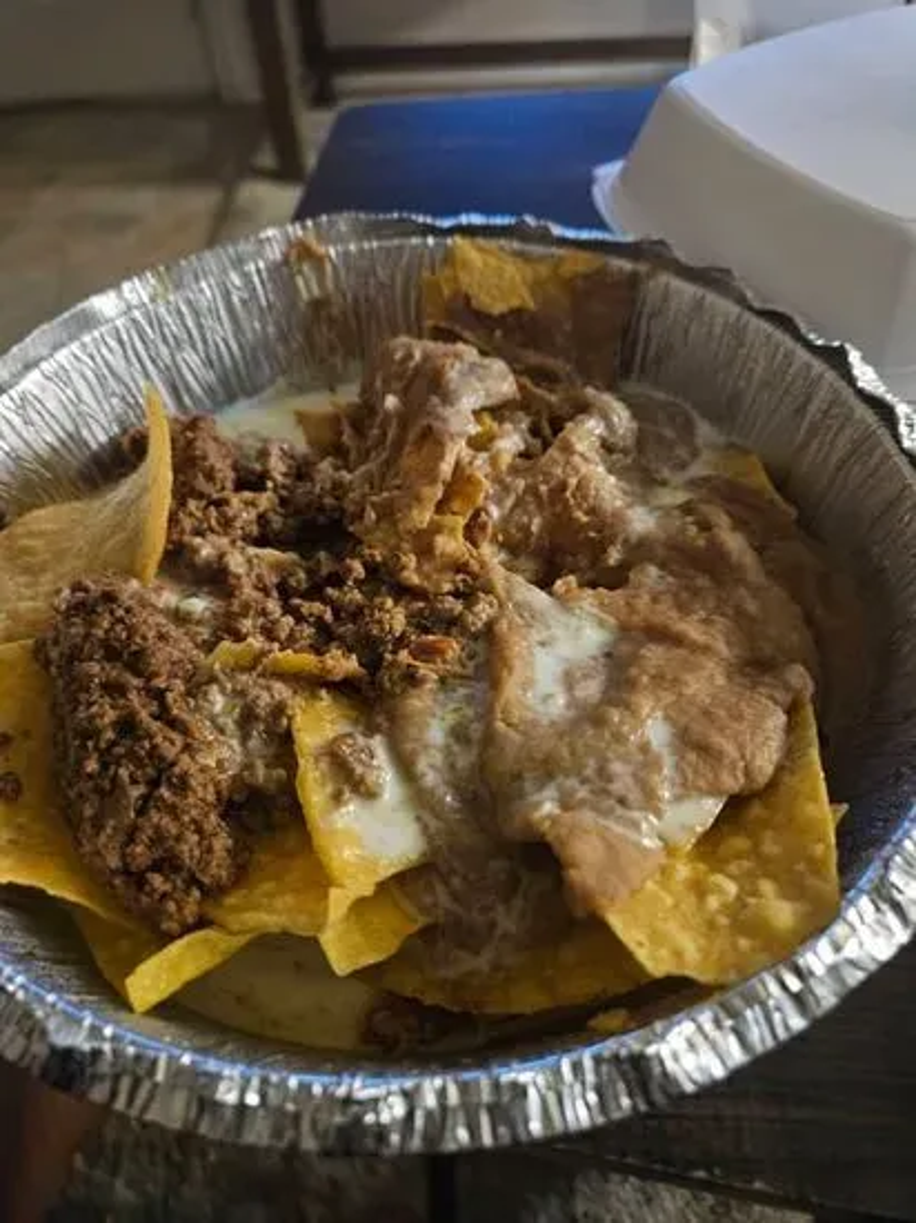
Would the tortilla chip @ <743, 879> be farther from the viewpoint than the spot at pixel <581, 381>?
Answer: No.
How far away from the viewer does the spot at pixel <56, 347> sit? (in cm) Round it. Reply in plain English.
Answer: The spot at pixel <56, 347> is at a depth of 58 centimetres.
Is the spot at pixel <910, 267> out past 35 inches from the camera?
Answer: No.
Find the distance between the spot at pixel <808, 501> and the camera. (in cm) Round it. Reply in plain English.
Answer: The z-distance from the camera to the spot at pixel <808, 501> is 54 centimetres.
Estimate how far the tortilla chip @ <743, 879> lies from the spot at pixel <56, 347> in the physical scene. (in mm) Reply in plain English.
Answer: In the real scene, the spot at pixel <56, 347> and the tortilla chip @ <743, 879> are separated by 243 millimetres, point to point.
